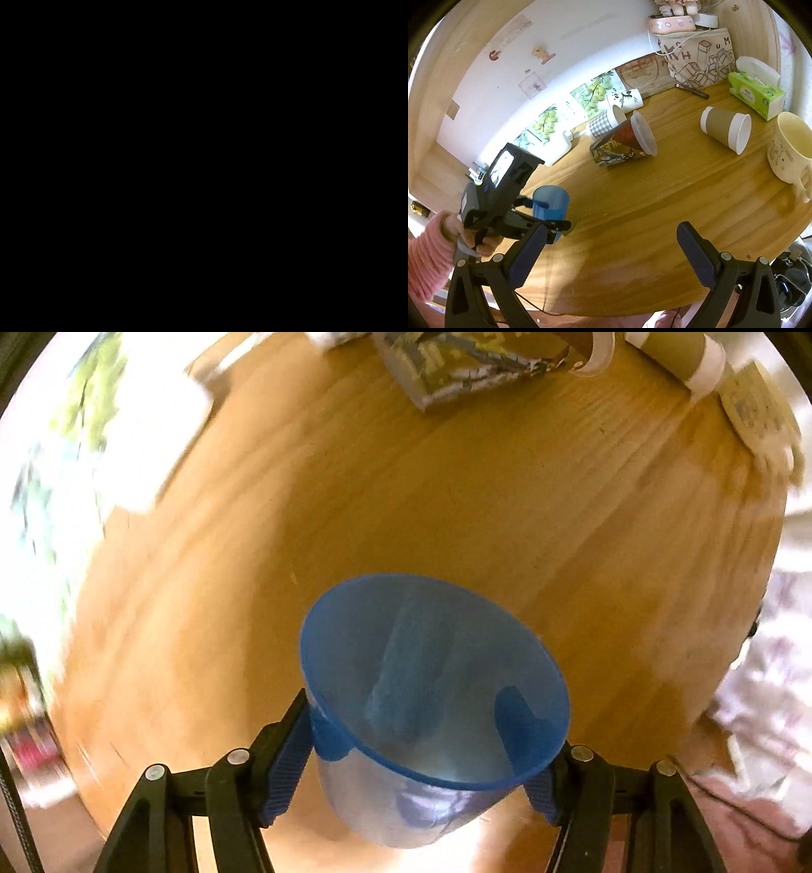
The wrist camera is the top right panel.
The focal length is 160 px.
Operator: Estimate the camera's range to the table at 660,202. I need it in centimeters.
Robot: About 24.1 cm.
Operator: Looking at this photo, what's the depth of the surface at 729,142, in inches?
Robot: About 7.5 in.
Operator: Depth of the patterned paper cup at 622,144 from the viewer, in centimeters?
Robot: About 25.6 cm.
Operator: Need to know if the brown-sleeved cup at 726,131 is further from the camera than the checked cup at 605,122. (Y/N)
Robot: N.
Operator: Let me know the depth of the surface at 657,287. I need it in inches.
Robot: About 6.9 in.
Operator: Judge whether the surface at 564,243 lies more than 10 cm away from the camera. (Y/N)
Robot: Y.
